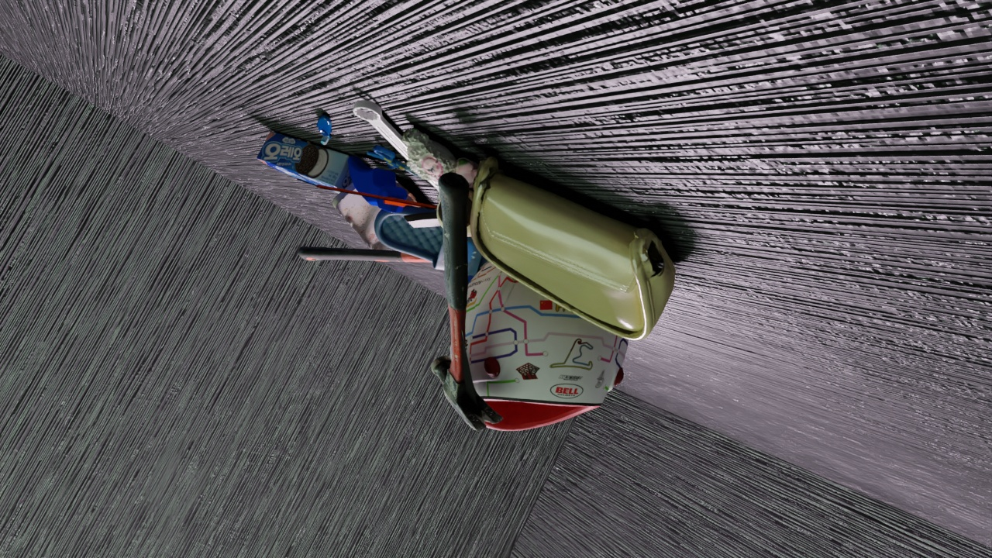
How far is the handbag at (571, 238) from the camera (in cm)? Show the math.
Opposite edges: (472, 207), (669, 297)
Physical size across the line of sight ≈ 23.3 cm
Size in pixels = √((669 − 472)² + (297 − 207)²) = 217 px
Focal length ≈ 710 px
Depth = focal length × physical size / size in pixels = 710 × 23.3 / 217 = 76.2 cm
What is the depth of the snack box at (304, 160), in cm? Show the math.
Opposite edges: (260, 149), (350, 180)
Physical size across the line of sight ≈ 15.7 cm
Size in pixels = √((350 − 260)² + (180 − 149)²) = 95 px
Depth = focal length × physical size / size in pixels = 710 × 15.7 / 95 = 117.3 cm
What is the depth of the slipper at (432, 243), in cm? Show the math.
Opposite edges: (374, 221), (483, 263)
Physical size across the line of sight ≈ 17.2 cm
Size in pixels = √((483 − 374)² + (263 − 221)²) = 117 px
Depth = focal length × physical size / size in pixels = 710 × 17.2 / 117 = 104.4 cm
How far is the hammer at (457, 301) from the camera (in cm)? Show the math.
Opposite edges: (440, 176), (476, 429)
Physical size across the line of sight ≈ 28.8 cm
Size in pixels = √((476 − 440)² + (429 − 176)²) = 256 px
Depth = focal length × physical size / size in pixels = 710 × 28.8 / 256 = 79.9 cm
